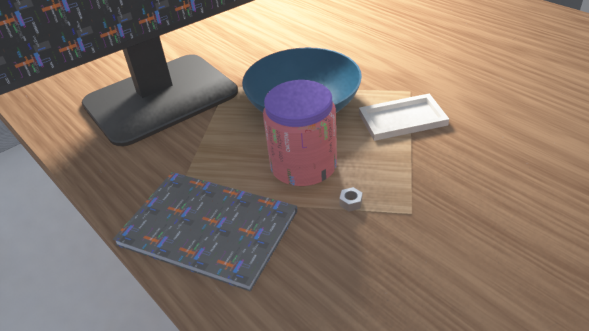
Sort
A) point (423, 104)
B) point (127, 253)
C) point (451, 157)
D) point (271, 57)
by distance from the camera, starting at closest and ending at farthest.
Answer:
point (127, 253) < point (451, 157) < point (423, 104) < point (271, 57)

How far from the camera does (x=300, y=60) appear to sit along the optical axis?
0.850 m

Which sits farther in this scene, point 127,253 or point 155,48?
point 155,48

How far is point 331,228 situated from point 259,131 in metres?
0.216

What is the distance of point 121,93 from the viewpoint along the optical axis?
856 millimetres

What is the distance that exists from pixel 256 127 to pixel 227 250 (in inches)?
9.49

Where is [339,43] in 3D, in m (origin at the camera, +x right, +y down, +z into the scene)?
(0.082, -0.223, 0.951)

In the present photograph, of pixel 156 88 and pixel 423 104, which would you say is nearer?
pixel 423 104

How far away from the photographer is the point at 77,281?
1.407m

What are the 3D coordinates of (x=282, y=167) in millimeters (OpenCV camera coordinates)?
(-14, 3, 655)

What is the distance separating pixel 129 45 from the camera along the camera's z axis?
2.531ft

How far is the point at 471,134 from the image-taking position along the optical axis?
73.0 centimetres

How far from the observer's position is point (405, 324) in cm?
51.7

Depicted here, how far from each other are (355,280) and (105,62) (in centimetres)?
66.0

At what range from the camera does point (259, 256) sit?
0.581 metres

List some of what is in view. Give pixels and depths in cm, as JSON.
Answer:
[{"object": "jar", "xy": [300, 132], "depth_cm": 60.9}, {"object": "monitor", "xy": [107, 30], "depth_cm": 74.0}, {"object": "tray", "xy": [403, 117], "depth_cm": 76.3}, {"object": "book", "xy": [208, 229], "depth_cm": 61.7}]

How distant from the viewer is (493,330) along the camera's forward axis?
505 millimetres

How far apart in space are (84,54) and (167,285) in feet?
1.209
